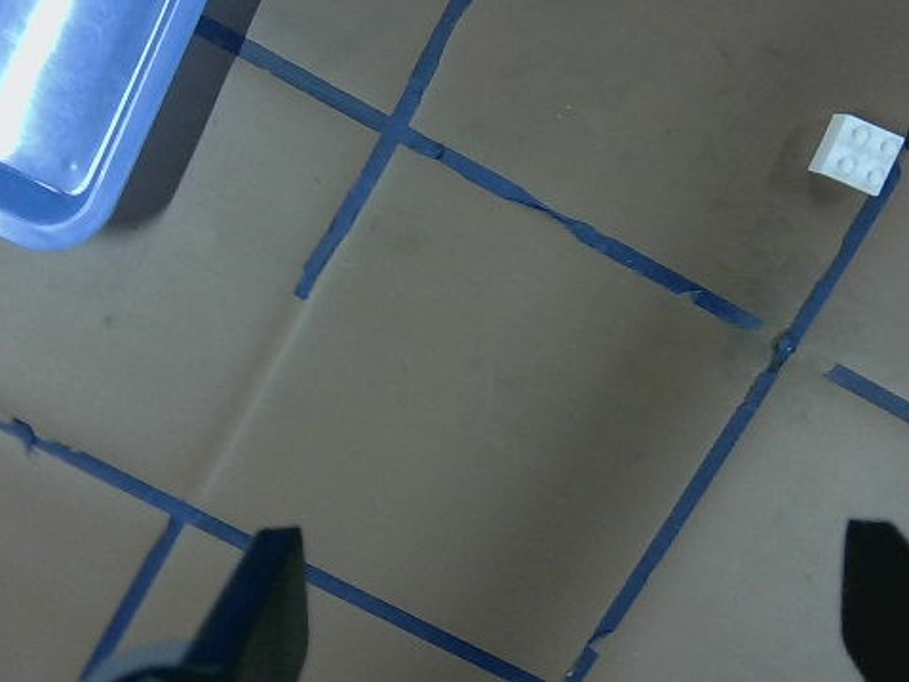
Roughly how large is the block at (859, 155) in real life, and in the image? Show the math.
Actual size ~ 3.5 cm
Edges: (823, 139), (889, 168)
Apparent size = sqrt((889 - 823)**2 + (168 - 139)**2) = 72 px
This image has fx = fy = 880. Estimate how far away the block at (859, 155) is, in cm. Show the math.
Depth = focal length * actual size / apparent size = 880 * 3.5 / 72 = 42.8 cm
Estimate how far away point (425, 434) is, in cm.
47.9
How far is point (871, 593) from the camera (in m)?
0.134
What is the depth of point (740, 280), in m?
0.468
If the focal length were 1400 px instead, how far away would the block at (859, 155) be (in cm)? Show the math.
Depth = focal length * actual size / apparent size = 1400 * 3.5 / 72 = 68.1 cm
